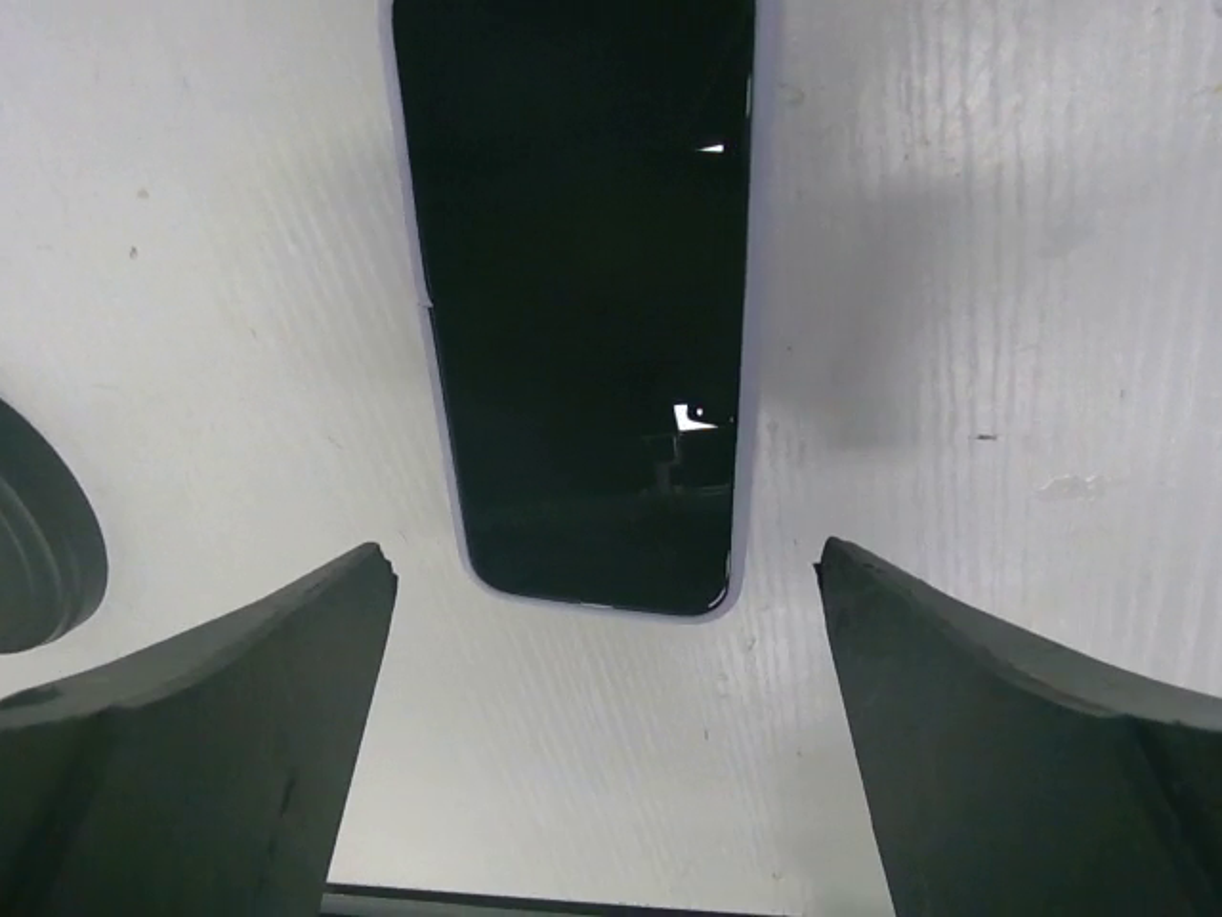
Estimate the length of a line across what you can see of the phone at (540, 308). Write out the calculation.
Actual size ≈ 7.1 cm
Endpoints: (428, 308), (743, 308)
Size in the image = 743 − 428 = 315 px
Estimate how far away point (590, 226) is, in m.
0.152
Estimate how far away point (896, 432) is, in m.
0.169
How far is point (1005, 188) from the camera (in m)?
0.142
